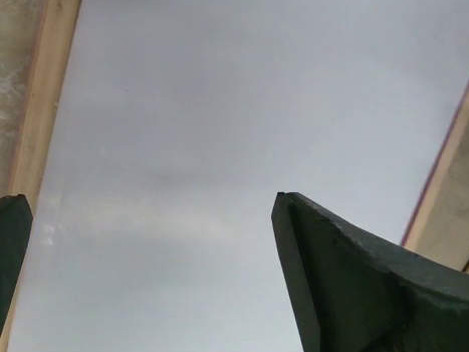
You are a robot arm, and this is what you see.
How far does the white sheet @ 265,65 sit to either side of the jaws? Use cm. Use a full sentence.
Relative to the jaws, the side-to-side position of the white sheet @ 265,65 is 6.6 centimeters to the right.
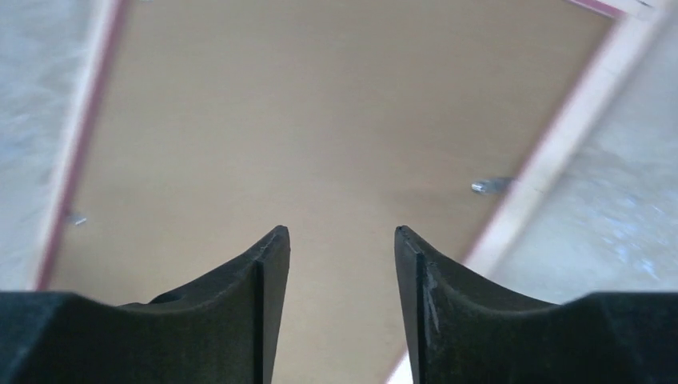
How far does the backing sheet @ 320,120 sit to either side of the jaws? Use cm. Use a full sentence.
Relative to the jaws, the side-to-side position of the backing sheet @ 320,120 is 1.6 centimeters to the left.
